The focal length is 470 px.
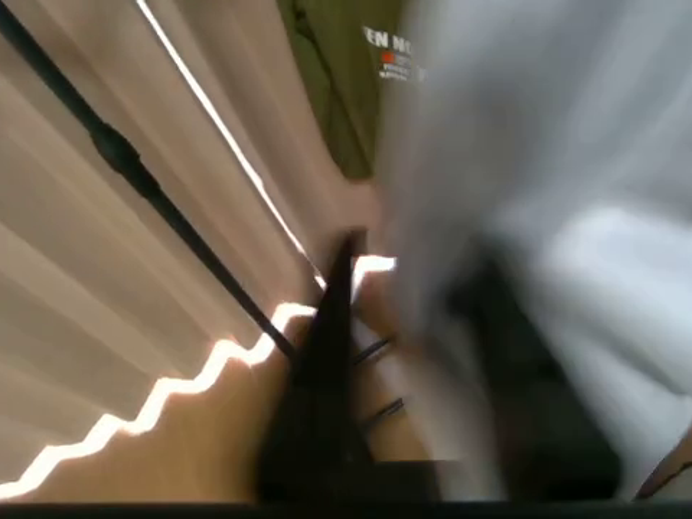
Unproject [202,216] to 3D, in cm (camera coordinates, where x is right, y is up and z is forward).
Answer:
(-26.2, 7.9, 87.6)

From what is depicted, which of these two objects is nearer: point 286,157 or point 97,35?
point 97,35

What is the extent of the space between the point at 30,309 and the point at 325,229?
0.561 meters

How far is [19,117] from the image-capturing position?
2.133 ft

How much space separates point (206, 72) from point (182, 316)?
53.7 cm

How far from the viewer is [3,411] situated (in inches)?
39.83

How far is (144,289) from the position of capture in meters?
0.936

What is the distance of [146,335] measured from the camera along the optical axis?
1.018 metres

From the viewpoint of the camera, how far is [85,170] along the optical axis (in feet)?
2.405

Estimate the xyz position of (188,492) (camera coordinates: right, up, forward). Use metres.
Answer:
(-0.355, -0.527, 1.071)

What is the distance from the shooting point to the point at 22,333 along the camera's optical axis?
2.943ft

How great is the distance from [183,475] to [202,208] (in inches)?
25.60

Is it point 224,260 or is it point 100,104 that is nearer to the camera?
point 100,104

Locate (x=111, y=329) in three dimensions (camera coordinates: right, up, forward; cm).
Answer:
(-47.1, -14.1, 96.9)

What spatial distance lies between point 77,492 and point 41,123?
921 millimetres

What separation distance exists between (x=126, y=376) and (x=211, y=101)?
68.9 centimetres

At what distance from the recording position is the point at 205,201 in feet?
2.793

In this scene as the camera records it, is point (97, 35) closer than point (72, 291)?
Yes

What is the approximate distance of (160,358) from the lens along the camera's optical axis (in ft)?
3.552

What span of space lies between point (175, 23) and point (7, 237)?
42.9 centimetres

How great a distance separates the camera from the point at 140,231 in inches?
33.11
